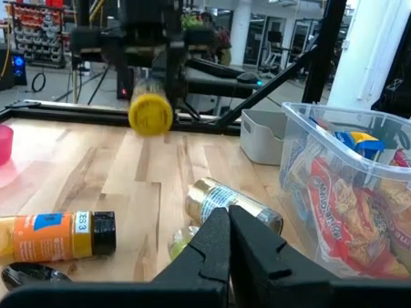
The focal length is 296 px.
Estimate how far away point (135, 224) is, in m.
0.380
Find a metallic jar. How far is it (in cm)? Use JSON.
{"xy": [209, 197], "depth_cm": 36.0}
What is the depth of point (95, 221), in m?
0.299
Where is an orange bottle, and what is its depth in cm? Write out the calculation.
Pixel: (51, 236)
Endpoints: (50, 213), (55, 260)
Size in the image = √((55 - 50)² + (260 - 213)²) = 47 px
True size ≈ 4.6 cm
Depth = focal length × true size / size in the image = 296 × 4.6 / 47 = 29.0 cm
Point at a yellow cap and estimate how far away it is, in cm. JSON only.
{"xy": [151, 113], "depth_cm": 31.0}
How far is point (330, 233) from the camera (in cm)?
31.6
